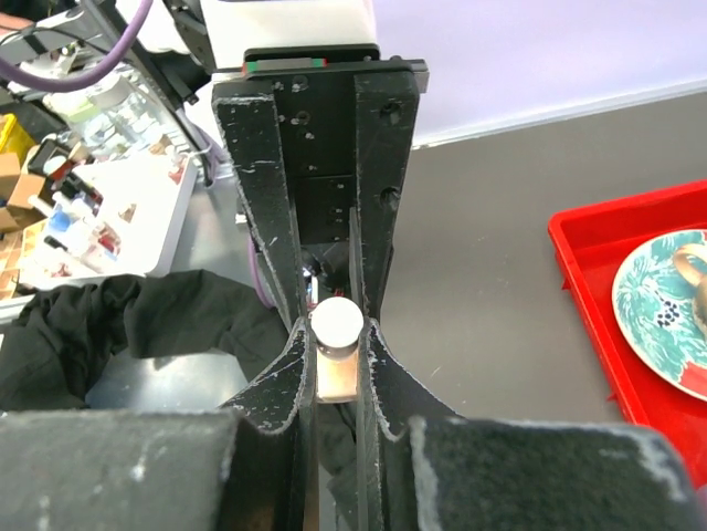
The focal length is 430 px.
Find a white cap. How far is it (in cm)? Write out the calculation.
Position in the image: (337, 318)
Endpoints: (312, 322), (362, 322)
Apparent size = 362 - 312 = 50 px
True size ~ 1.5 cm
Distance = focal length * true size / apparent size = 430 * 1.5 / 50 = 12.9 cm
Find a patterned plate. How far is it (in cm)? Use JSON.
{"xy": [652, 298], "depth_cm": 52.0}
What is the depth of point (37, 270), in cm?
75.7
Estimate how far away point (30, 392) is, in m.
0.57
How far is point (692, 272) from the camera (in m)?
0.48
